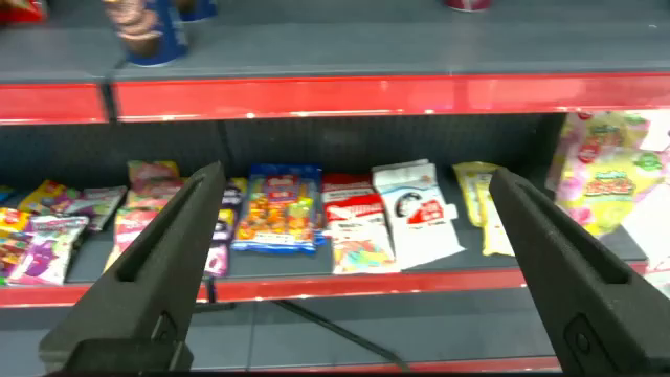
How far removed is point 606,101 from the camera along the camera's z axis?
14.67 inches

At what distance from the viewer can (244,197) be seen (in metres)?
0.750

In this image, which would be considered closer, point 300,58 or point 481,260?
point 300,58

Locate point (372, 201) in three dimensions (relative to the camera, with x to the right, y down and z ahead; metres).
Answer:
(0.083, 0.014, 0.716)

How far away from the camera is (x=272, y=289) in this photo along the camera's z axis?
2.149 feet

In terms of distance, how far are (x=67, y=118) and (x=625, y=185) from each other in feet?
2.840

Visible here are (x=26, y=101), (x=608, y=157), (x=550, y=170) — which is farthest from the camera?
(x=550, y=170)

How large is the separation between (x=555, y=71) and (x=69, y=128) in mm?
889

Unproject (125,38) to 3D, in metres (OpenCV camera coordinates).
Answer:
(-0.210, -0.160, 0.351)

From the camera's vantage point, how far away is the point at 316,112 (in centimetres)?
36.4

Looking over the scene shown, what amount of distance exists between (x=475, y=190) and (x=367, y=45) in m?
0.488

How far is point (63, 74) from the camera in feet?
1.175

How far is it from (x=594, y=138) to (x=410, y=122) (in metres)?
0.388

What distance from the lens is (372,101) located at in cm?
36.3

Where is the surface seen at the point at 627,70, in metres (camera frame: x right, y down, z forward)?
(0.318, -0.133, 0.367)

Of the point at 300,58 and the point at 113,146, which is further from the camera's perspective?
the point at 113,146

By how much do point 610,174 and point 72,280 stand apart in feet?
3.325

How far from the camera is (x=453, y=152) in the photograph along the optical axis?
2.710 feet

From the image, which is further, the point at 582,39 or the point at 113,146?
the point at 113,146

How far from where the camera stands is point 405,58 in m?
0.384

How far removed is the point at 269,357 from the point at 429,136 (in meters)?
0.703

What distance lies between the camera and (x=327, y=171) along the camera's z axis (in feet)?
2.774

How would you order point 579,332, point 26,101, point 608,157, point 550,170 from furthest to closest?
point 550,170, point 608,157, point 26,101, point 579,332
